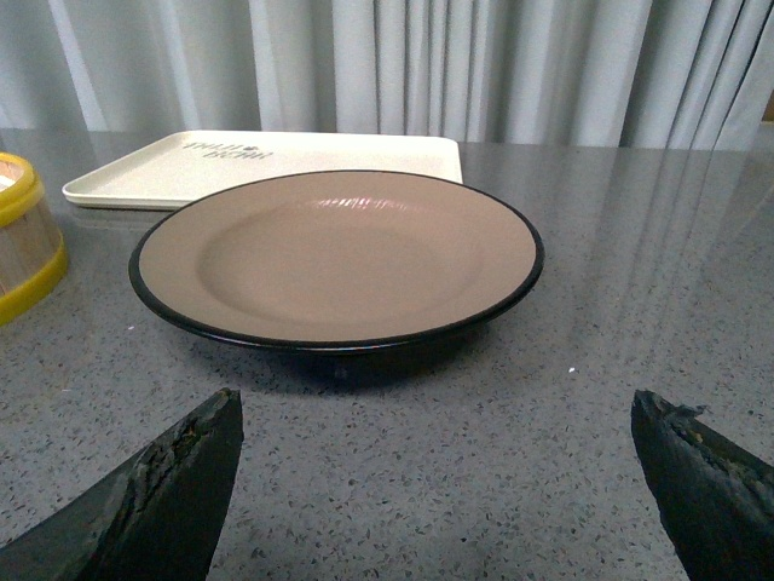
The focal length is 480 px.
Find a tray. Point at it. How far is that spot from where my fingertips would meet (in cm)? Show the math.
Where the fingertips would meet: pixel (425, 404), depth ≈ 10.0 cm
Tray: pixel (186, 166), depth ≈ 56.2 cm
Ahead = object depth - fingertip depth = 56.2 - 10.0 = 46.2 cm
Right of the fingertips ≈ -24.3 cm
Down from the fingertips ≈ -17.5 cm
Total distance = sqrt(ahead^2 + right^2 + down^2) = sqrt(46.2^2 + (-24.3)^2 + (-17.5)^2) = 55.1 cm
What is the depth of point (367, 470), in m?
0.194
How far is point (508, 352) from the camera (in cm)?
26.2
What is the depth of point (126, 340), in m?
0.269
